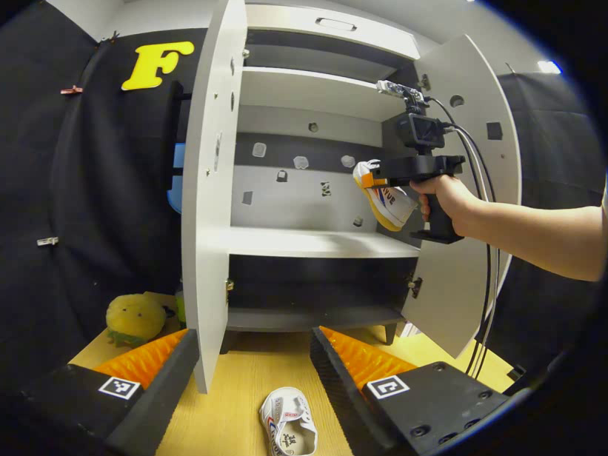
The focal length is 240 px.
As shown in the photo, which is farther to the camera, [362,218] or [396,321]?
[362,218]

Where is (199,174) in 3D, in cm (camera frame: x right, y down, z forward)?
(-9.1, -5.5, 19.1)

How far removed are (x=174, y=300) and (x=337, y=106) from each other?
89.2cm

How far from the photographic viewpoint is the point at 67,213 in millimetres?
585

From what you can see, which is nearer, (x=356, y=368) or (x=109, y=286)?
(x=356, y=368)

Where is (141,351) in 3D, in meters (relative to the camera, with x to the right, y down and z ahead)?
(-0.089, 0.085, 0.096)

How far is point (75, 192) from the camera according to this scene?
1.943 feet

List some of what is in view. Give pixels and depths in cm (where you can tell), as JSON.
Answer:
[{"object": "wooden floor", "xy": [225, 425]}, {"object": "yellow plush toy", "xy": [135, 318], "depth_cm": 42.1}, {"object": "open shoe cabinet", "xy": [314, 244], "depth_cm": 54.2}]

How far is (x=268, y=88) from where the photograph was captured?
1.749 feet

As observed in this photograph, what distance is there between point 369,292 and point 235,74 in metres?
0.713

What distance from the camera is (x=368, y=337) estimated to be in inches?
24.42

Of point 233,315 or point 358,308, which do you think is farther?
point 358,308

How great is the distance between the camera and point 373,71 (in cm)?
62.7

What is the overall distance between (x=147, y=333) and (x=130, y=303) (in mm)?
96

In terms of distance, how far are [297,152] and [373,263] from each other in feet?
1.587

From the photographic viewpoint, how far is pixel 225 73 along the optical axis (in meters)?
0.233

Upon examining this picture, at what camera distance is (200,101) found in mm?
170

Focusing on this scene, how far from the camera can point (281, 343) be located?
56.7 cm
